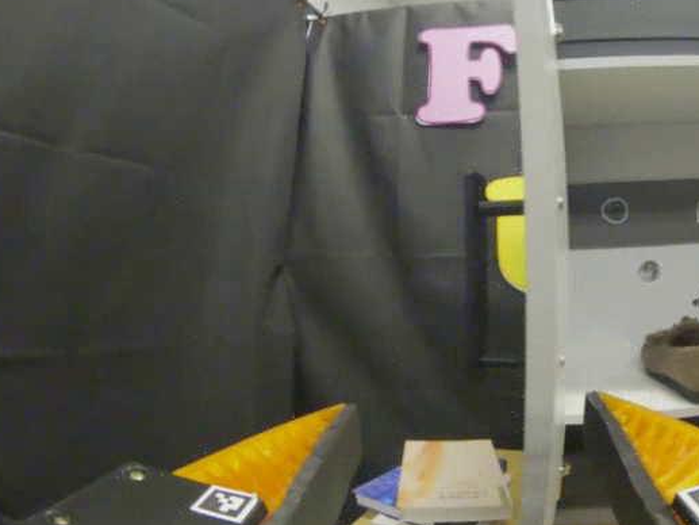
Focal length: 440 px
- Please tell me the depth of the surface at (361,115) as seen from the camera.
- Depth: 1.21m.
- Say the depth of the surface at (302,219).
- About 1.26m.
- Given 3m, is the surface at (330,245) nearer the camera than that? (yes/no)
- Yes
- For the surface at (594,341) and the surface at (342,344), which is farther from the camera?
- It's the surface at (342,344).
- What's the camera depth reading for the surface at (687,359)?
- About 0.39m.
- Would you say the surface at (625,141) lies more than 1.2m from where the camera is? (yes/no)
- No
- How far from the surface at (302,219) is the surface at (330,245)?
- It comes to 0.12m.
